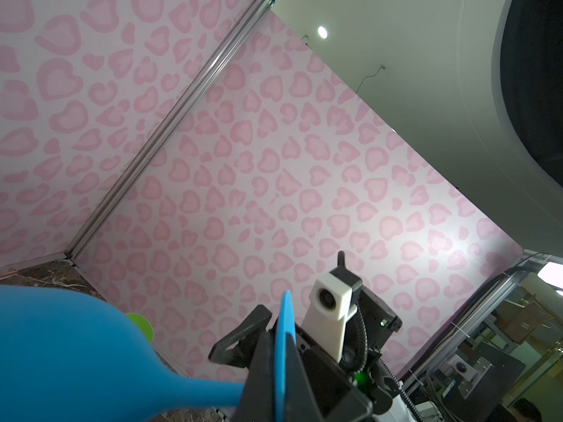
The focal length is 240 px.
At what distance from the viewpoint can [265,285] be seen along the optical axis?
75.9cm

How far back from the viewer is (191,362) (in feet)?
2.54

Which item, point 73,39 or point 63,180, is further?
point 63,180

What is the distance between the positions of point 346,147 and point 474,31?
152.3cm

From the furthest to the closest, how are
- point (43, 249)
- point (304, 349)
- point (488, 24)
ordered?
1. point (488, 24)
2. point (43, 249)
3. point (304, 349)

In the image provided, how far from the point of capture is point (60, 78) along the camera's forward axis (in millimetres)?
406

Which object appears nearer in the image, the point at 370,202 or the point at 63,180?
the point at 63,180

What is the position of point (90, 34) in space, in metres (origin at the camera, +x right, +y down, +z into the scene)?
(-0.333, -0.288, 0.401)

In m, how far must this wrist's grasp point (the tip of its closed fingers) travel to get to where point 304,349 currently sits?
0.18

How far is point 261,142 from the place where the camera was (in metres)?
0.73

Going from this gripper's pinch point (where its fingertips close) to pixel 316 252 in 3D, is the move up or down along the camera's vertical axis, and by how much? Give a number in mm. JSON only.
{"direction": "down", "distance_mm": 71}

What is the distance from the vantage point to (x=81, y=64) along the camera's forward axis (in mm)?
420

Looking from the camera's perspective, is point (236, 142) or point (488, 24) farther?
point (488, 24)

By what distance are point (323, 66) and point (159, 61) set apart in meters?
0.45

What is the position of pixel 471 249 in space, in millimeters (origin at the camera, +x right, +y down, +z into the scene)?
(566, 107, 722)

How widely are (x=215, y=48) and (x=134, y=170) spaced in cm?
41.7

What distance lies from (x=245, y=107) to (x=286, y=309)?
0.71m

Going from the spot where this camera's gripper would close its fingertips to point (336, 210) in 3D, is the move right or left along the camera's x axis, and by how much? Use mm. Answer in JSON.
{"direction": "right", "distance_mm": 172}

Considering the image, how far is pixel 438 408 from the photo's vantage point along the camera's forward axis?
25.92 inches

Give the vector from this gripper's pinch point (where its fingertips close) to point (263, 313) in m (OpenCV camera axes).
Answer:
(-0.017, 0.058, 0.174)

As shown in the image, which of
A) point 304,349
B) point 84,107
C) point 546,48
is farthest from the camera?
point 546,48

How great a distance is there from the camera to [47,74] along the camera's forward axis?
38.6 cm

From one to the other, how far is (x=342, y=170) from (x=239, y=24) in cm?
49.5

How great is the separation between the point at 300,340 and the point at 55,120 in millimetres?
578

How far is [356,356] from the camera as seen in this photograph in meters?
0.28

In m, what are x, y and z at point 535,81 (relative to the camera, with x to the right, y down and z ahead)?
(1.753, -0.838, 1.691)

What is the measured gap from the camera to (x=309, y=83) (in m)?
0.72
